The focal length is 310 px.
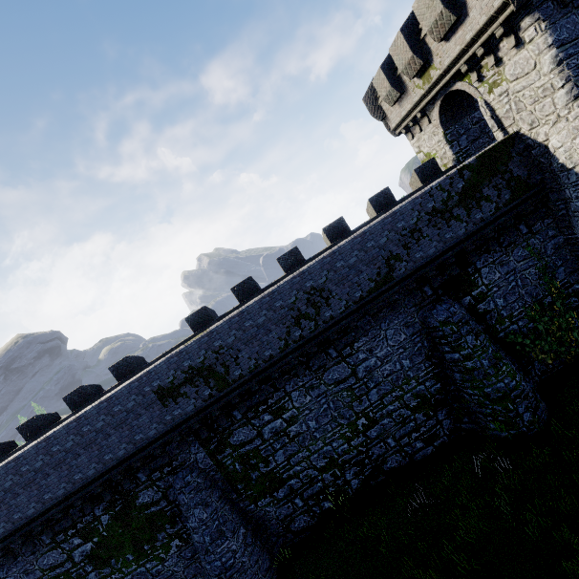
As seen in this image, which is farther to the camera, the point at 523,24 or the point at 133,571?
the point at 133,571

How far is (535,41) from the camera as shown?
10.2m

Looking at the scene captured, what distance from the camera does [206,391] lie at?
1278cm

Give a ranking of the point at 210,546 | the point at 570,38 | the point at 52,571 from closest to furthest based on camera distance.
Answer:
the point at 570,38 → the point at 210,546 → the point at 52,571

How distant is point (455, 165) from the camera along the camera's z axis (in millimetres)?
16562

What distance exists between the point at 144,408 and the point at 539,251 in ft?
60.1

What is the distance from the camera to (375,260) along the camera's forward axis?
12705 mm

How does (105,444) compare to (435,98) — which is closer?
(105,444)

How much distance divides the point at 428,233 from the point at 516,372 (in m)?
6.66

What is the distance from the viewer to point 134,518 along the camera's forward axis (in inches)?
534

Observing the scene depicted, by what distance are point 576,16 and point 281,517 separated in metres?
21.8

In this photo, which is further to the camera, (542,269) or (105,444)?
(542,269)

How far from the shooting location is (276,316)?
41.6 feet

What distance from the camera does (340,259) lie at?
1263 cm

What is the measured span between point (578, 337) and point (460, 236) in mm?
7477

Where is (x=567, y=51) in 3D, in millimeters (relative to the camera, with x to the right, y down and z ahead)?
(9022, -7738, 9898)

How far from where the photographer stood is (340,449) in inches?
543

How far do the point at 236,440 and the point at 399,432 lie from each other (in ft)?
24.2

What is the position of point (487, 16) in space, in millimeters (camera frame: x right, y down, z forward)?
(6892, -9468, 10595)

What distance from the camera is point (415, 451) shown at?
13975 millimetres

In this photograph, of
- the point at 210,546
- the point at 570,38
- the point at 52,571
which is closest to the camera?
the point at 570,38

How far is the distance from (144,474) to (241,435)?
174 inches

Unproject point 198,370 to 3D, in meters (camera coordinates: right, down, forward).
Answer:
(-3.77, 3.35, 12.69)
